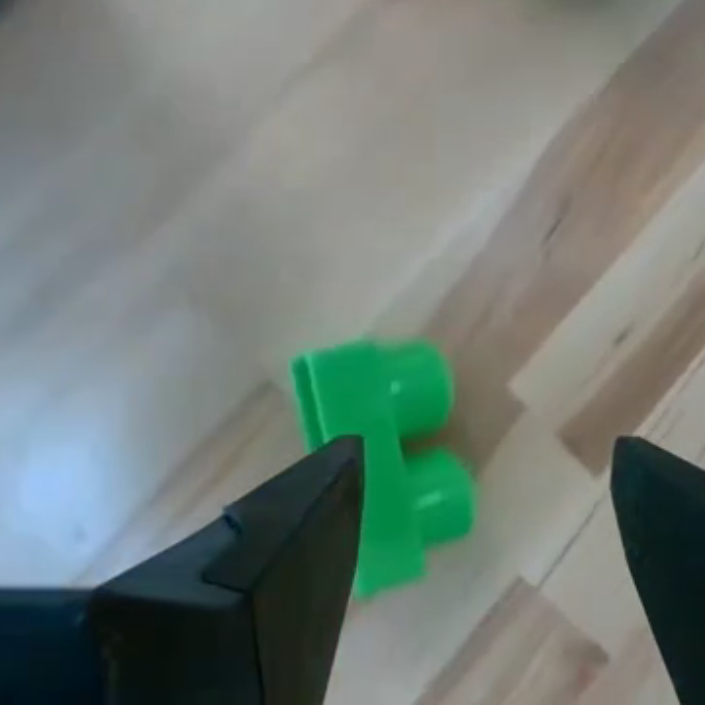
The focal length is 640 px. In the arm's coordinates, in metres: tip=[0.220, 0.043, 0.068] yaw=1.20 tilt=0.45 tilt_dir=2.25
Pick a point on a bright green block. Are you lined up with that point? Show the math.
Bright green block: at (373, 388)
Going straight down, the gripper lands at: (421, 437)
Gap right in the image ≈ -0.014 m
Gap up in the image ≈ 0.014 m
Image right, in the arm's axes = (cos(yaw), sin(yaw)) = (cos(1.20), sin(1.20)) = (0.362, 0.932)
Image up, in the arm's axes = (-sin(yaw), cos(yaw)) = (-0.932, 0.362)
Move = gap right × image right + gap up × image up = -0.014 × (0.362, 0.932) + 0.014 × (-0.932, 0.362) = (-0.018, -0.008) m
Target = tip + move = (0.220, 0.043) + (-0.018, -0.008) = (0.202, 0.035) m
Length of the move = √((-0.018)² + (-0.008)²) = 0.01970 m
Lined up (within 0.02 m)? 0.01970 < 0.02, so yes
